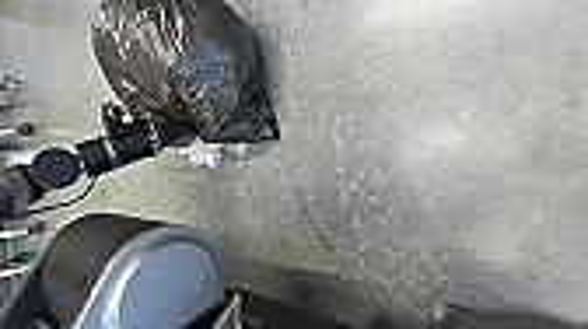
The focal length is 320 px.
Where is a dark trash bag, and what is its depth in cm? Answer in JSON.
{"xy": [176, 54], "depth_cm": 45.6}
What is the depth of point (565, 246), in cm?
32.6
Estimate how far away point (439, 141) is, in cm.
39.5
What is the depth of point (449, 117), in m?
0.39
